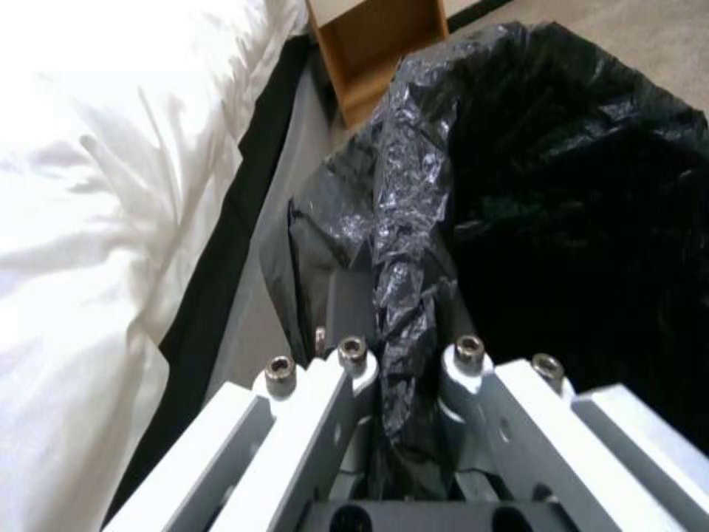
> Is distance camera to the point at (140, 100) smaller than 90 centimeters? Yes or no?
yes
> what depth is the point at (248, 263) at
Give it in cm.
66.4
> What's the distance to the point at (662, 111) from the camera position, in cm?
15.9
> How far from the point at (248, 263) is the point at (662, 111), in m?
0.606
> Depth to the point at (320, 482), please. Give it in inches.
2.9
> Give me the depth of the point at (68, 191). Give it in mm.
319
